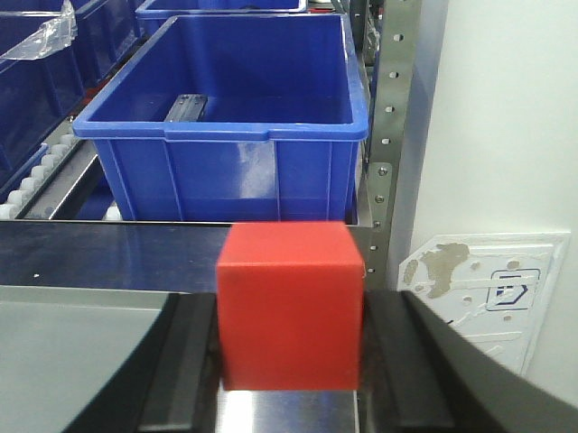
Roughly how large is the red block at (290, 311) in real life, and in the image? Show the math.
Real size ≈ 4.1 cm
Opposite edges: (290, 223), (290, 389)
Size in pixels = 389 - 223 = 166 px
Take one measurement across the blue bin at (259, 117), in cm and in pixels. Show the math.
Real size ≈ 35.1 cm
Opposite edges: (78, 117), (367, 117)
Size in pixels = 367 - 78 = 289 px
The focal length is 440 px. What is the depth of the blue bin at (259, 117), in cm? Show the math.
Distance = focal length * real size / size in pixels = 440 * 35.1 / 289 = 53.4 cm
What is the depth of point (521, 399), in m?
0.068
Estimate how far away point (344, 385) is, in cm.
11.0
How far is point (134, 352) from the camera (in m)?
0.092
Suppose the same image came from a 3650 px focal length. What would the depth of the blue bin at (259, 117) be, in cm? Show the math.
Distance = focal length * real size / size in pixels = 3650 * 35.1 / 289 = 443.3 cm
